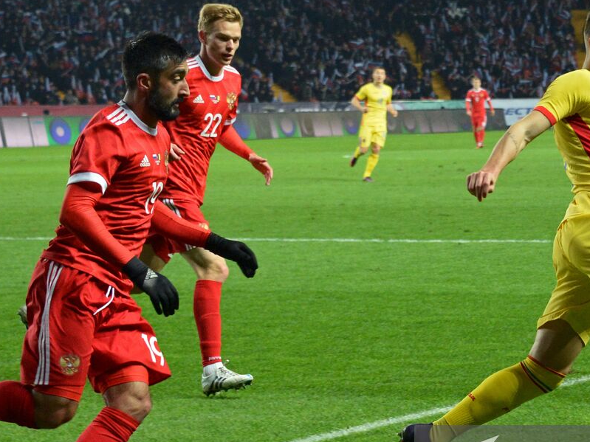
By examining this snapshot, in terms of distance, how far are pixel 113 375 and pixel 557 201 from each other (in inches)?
517

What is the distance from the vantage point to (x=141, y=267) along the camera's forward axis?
3986 millimetres

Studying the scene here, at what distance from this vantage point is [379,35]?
167 ft

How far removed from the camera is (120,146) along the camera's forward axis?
4.20 metres

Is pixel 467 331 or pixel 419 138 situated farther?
pixel 419 138

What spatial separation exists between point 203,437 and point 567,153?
1.99 m

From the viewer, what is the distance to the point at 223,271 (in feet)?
22.5

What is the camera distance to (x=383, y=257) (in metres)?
11.1

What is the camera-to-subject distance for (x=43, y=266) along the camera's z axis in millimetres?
4207

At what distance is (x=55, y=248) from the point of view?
422 centimetres

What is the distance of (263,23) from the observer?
49920 millimetres

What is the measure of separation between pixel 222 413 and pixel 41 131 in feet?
105

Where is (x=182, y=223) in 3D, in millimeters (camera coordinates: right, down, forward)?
(-447, 9, 4820)

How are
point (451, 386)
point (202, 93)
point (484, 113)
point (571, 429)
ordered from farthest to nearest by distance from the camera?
point (484, 113)
point (202, 93)
point (451, 386)
point (571, 429)

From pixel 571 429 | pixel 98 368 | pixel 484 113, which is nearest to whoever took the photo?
pixel 98 368

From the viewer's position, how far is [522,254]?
1109cm

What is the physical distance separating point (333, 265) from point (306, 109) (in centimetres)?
3212

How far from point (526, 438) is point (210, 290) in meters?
2.43

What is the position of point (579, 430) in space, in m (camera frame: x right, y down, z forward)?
(1.16, 0.86, 4.85)

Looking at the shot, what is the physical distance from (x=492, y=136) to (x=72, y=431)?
34.1 meters

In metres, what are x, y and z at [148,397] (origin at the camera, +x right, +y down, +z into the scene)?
(-0.49, 0.59, 4.07)

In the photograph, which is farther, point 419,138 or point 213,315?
point 419,138

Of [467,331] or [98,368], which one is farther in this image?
[467,331]
